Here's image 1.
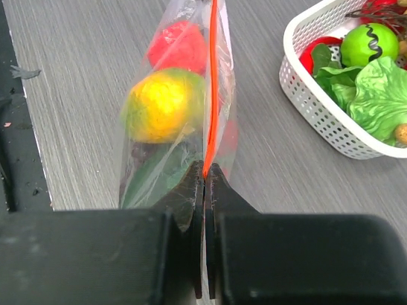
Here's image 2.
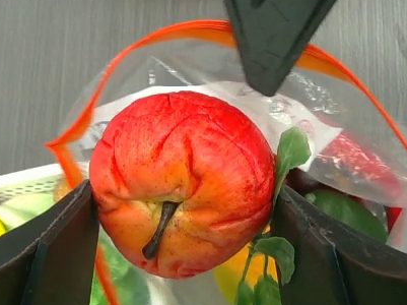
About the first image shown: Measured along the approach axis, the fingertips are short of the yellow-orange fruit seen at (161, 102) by 88 millimeters.
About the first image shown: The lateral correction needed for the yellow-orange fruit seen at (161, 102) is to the left.
